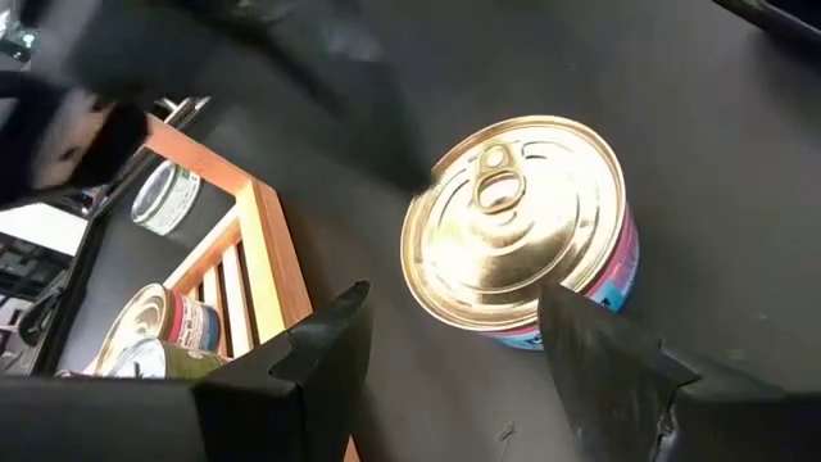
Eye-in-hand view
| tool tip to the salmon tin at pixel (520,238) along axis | 3 centimeters |
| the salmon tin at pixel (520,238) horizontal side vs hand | right |
